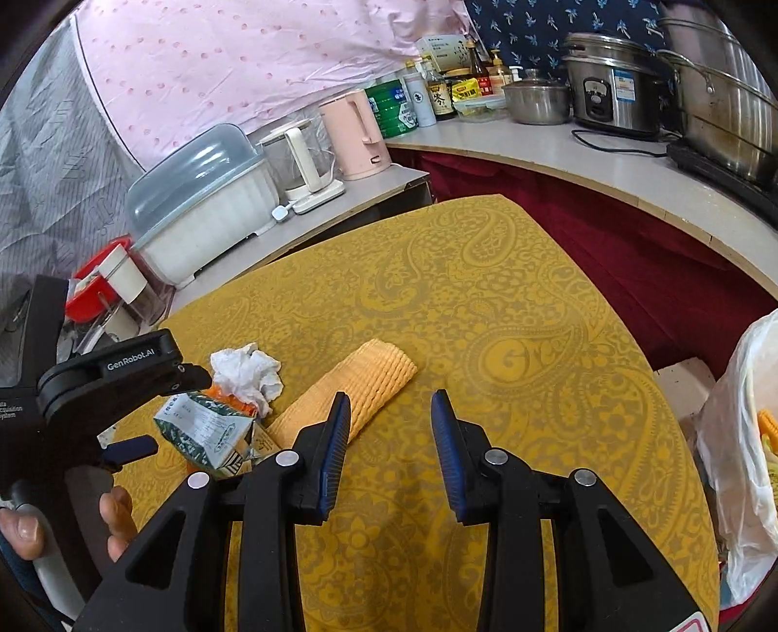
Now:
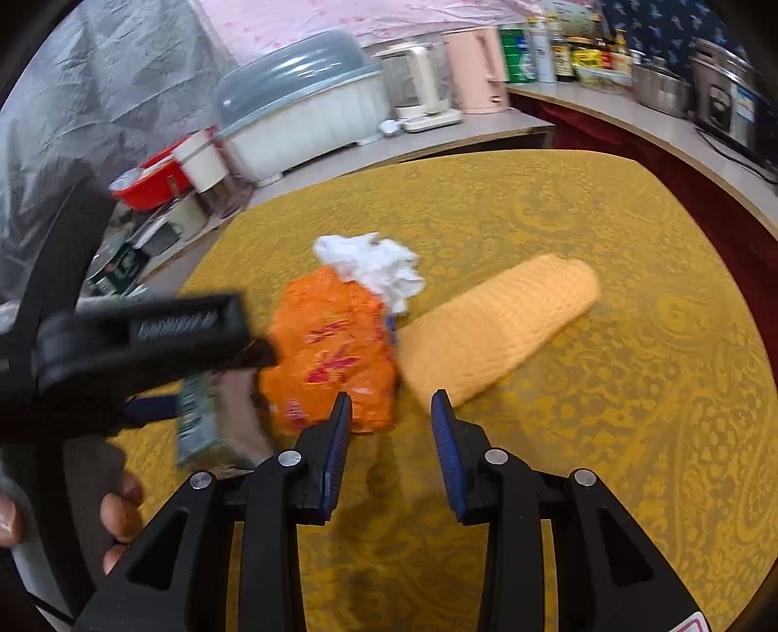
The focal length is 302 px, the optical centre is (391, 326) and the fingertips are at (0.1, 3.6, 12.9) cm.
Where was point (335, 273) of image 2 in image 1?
[220, 390]
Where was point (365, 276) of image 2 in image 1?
[238, 391]
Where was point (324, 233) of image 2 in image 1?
[220, 345]
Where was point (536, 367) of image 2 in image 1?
[363, 443]
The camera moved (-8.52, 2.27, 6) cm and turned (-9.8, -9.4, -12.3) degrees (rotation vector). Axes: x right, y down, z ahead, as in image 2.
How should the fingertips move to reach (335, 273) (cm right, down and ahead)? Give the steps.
In image 1: (220, 390)
Lens distortion: too large to triangulate
Depth ≈ 22.2 cm
Right of the camera = (x - centre x) * depth / focal length = (335 - 391) * 22.2 / 302 = -4.1 cm
Down from the camera = (y - centre y) * depth / focal length = (273 - 326) * 22.2 / 302 = -3.9 cm
From the fingertips = (right, down, depth) - fingertips = (-4.1, -3.9, 22.2) - (0.1, 3.6, 12.9) = (-4.2, -7.5, 9.3) cm
If I closed now, would that point be between the fingertips? no
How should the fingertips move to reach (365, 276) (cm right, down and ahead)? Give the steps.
In image 1: (238, 391)
Lens distortion: too large to triangulate
Depth ≈ 20.9 cm
Right of the camera = (x - centre x) * depth / focal length = (365 - 391) * 20.9 / 302 = -1.8 cm
Down from the camera = (y - centre y) * depth / focal length = (276 - 326) * 20.9 / 302 = -3.5 cm
From the fingertips = (right, down, depth) - fingertips = (-1.8, -3.5, 20.9) - (0.1, 3.6, 12.9) = (-1.9, -7.1, 8.0) cm
If I closed now, would that point be between the fingertips? no
